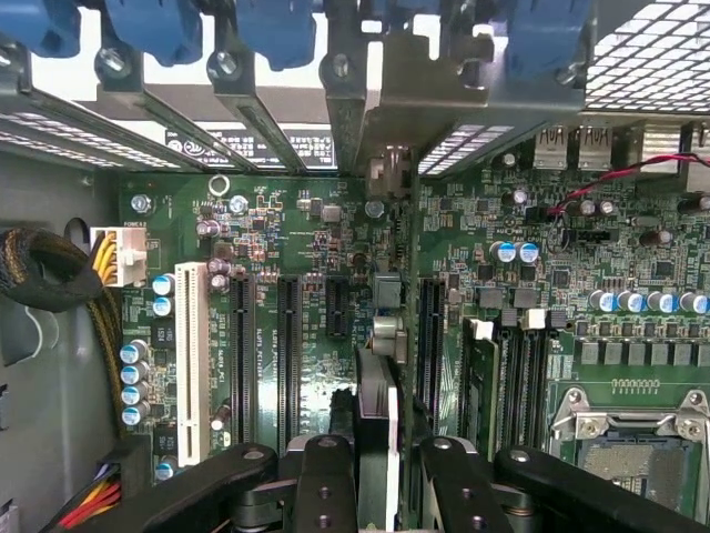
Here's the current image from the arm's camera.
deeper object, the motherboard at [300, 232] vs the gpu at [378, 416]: the motherboard
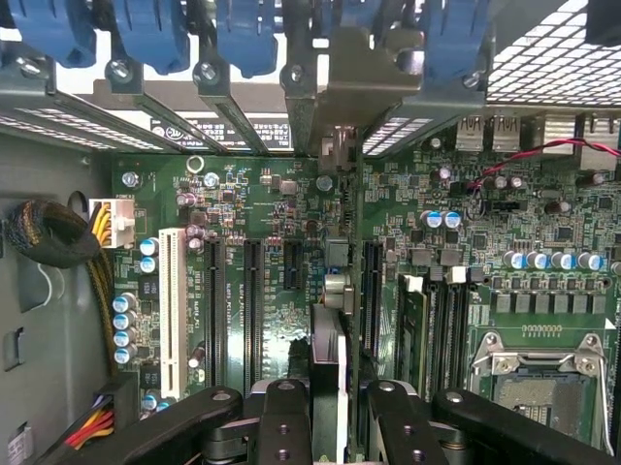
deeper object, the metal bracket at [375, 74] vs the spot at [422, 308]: the spot at [422, 308]
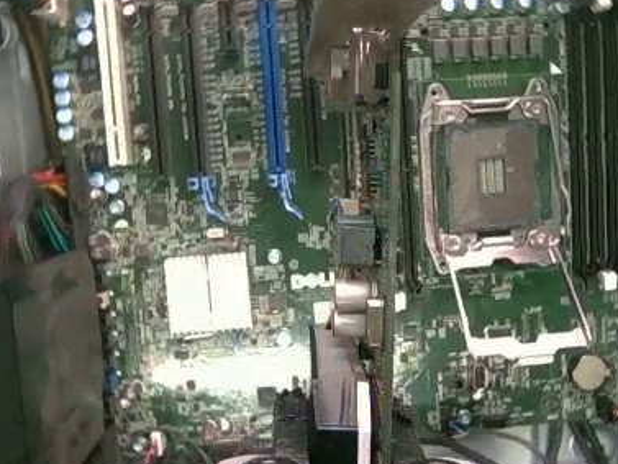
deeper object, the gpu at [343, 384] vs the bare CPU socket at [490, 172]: the bare CPU socket
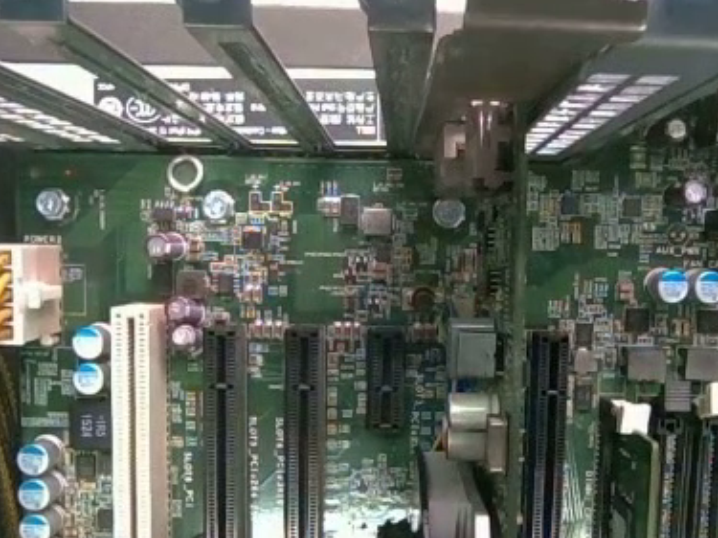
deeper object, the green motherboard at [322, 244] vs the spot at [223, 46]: the green motherboard at [322, 244]
